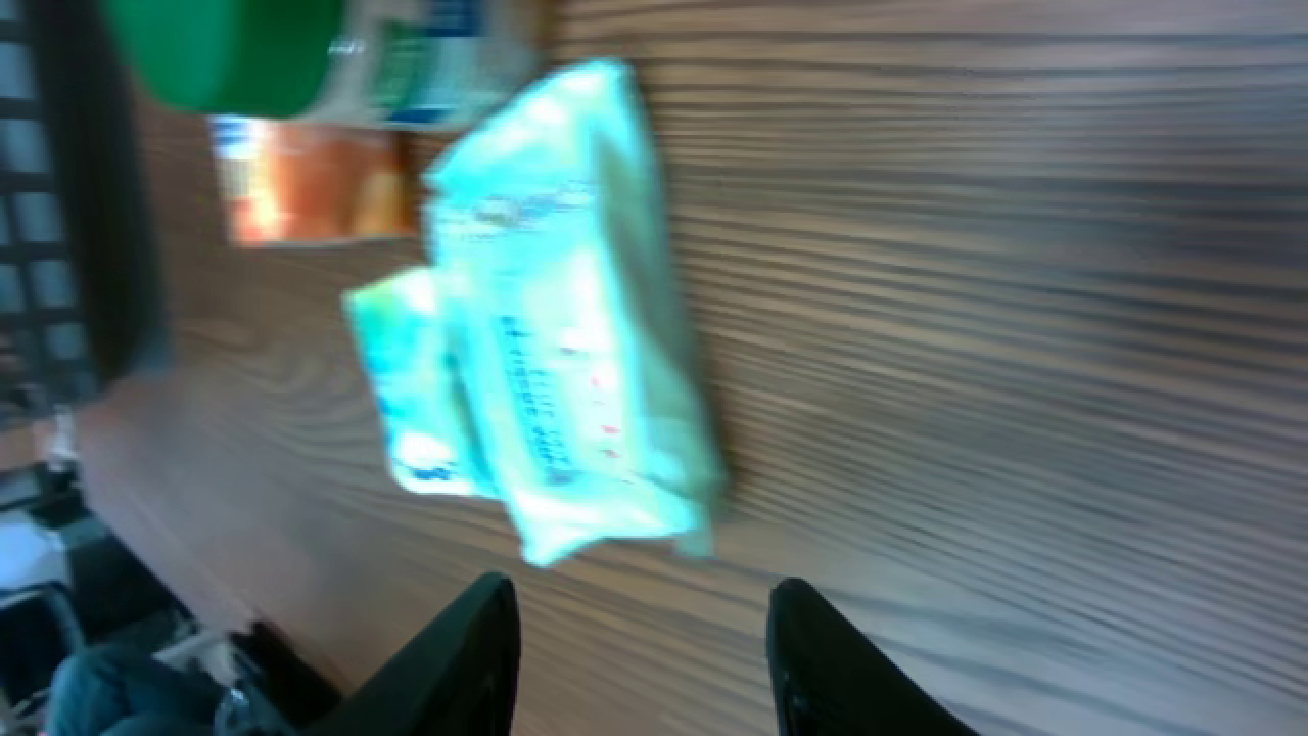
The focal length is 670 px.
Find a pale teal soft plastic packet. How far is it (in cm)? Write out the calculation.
Pixel: (573, 307)
Edge pixels: (521, 97), (616, 536)
Size in the image = sqrt((616 - 521)^2 + (536 - 97)^2) = 449 px
Real size: about 12.0 cm
Distance = focal length * real size / size in the image = 670 * 12.0 / 449 = 17.9 cm
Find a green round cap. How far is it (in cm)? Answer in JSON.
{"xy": [225, 52], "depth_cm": 12.8}
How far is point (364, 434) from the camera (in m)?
0.293
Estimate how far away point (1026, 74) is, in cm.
12.0
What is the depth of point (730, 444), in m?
0.177
